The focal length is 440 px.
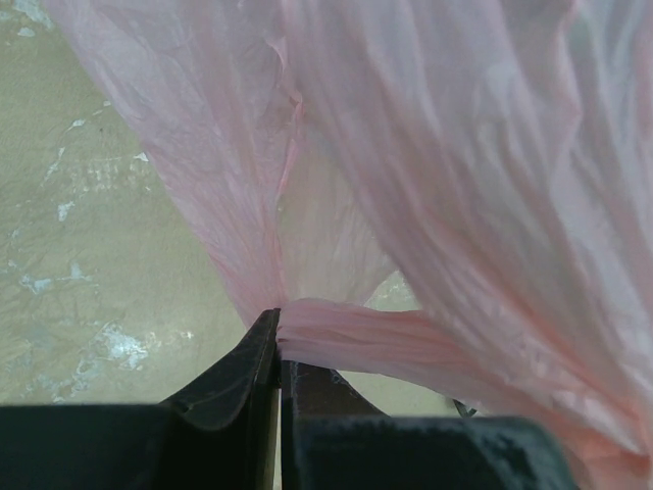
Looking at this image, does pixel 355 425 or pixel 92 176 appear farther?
pixel 92 176

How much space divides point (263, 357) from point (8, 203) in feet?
0.75

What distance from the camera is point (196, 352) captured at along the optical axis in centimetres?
28.2

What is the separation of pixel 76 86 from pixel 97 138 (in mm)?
30

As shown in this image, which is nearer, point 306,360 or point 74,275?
point 306,360

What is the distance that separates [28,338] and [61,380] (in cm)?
3.4

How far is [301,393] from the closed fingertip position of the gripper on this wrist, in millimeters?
67

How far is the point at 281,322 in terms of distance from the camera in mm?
129

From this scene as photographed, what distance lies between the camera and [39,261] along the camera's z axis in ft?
0.83

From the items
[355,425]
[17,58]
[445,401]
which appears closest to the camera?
[355,425]

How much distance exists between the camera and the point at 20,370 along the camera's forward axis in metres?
0.26

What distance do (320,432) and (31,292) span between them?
286 mm

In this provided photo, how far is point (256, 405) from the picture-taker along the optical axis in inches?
3.07

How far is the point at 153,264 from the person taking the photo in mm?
267

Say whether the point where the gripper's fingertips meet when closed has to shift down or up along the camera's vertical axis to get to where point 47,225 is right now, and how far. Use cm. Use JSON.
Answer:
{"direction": "up", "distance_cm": 3.7}

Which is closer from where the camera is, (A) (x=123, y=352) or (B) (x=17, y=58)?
(B) (x=17, y=58)

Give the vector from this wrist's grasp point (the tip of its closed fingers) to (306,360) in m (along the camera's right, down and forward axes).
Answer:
(0.010, 0.001, -0.048)

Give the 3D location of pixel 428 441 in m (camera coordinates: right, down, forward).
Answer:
(0.007, 0.015, 0.033)

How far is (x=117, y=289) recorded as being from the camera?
0.27 metres

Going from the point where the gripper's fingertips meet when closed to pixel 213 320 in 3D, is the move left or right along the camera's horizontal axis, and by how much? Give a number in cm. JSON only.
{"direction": "left", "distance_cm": 5.9}

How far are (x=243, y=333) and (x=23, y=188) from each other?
0.514 feet

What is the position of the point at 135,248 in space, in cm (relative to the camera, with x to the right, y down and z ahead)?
(-11.8, 0.2, 26.3)

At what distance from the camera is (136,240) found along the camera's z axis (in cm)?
26.2

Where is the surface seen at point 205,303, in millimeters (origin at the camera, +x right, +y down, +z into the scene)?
(-78, 38, 278)

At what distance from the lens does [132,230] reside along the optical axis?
0.26m

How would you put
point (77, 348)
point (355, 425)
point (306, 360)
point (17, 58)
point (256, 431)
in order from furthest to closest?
point (77, 348) > point (17, 58) > point (306, 360) > point (256, 431) > point (355, 425)

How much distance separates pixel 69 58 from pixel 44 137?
46 mm
